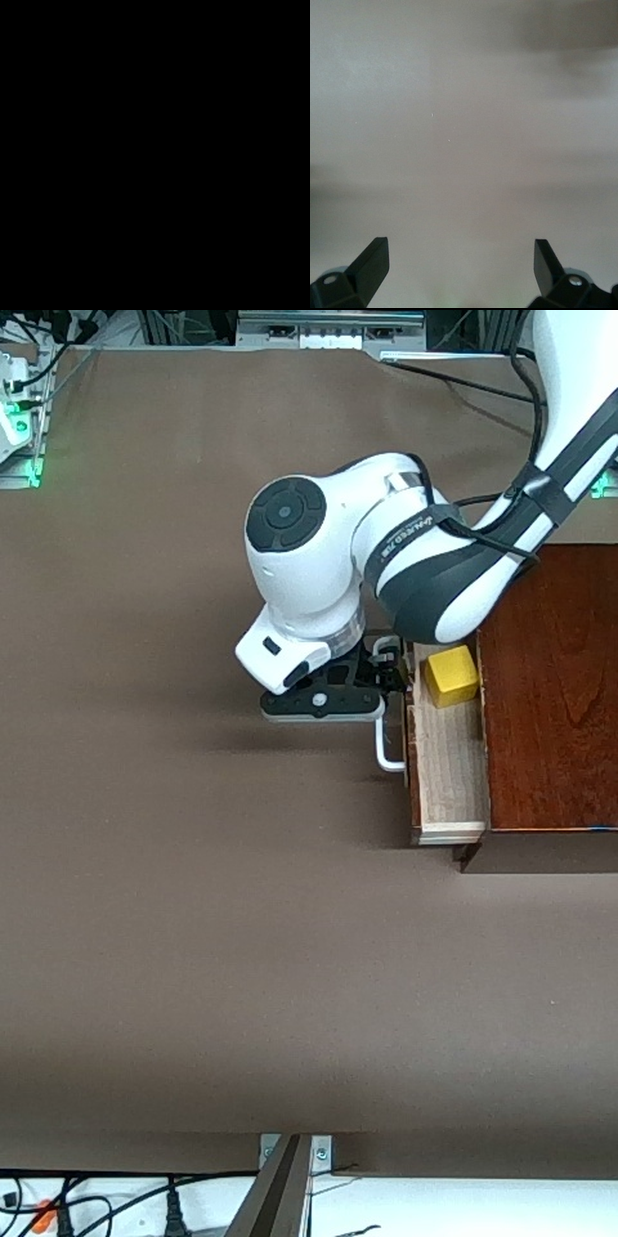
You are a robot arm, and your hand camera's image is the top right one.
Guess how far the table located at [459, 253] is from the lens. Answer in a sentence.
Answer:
Along the camera's viewing axis, the table located at [459, 253] is 24.9 inches out.
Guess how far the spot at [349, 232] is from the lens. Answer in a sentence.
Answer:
Along the camera's viewing axis, the spot at [349, 232] is 25.2 inches out.
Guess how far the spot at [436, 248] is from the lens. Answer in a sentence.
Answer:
Along the camera's viewing axis, the spot at [436, 248] is 25.0 inches out.
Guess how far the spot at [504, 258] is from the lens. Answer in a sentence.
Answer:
Along the camera's viewing axis, the spot at [504, 258] is 24.8 inches out.
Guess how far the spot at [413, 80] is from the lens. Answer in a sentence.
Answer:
Along the camera's viewing axis, the spot at [413, 80] is 21.6 inches out.
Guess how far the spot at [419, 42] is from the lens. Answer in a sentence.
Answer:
Along the camera's viewing axis, the spot at [419, 42] is 20.9 inches out.
